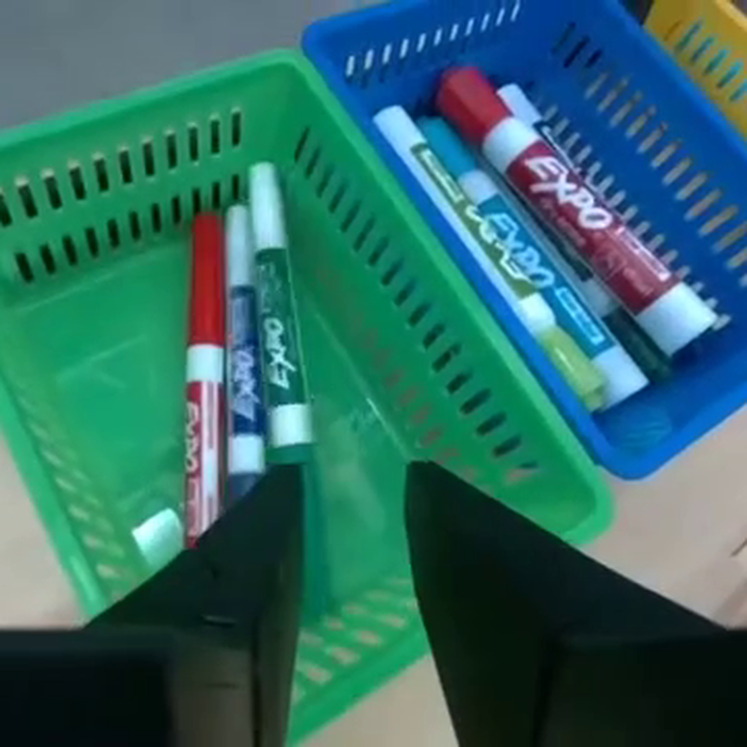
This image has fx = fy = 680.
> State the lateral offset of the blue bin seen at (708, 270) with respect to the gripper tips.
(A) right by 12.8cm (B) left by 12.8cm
A
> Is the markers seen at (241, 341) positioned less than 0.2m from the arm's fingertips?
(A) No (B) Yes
B
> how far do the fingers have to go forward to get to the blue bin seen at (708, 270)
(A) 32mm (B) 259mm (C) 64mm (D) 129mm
D
